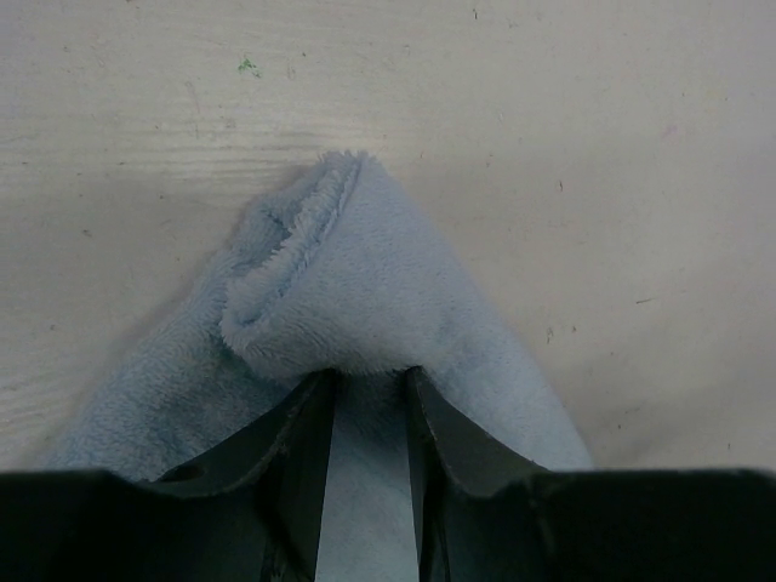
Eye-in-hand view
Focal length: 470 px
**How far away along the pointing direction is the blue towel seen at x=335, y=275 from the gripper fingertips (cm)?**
about 1.4 cm

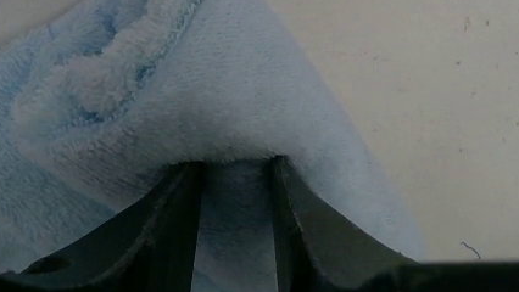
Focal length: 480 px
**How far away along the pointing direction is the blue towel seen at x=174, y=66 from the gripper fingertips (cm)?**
about 1.4 cm

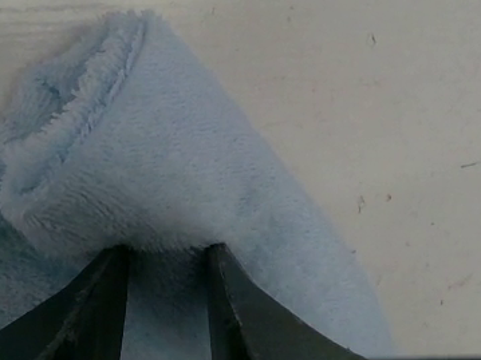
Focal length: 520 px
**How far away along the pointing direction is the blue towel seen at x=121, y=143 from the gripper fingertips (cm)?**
about 1.7 cm

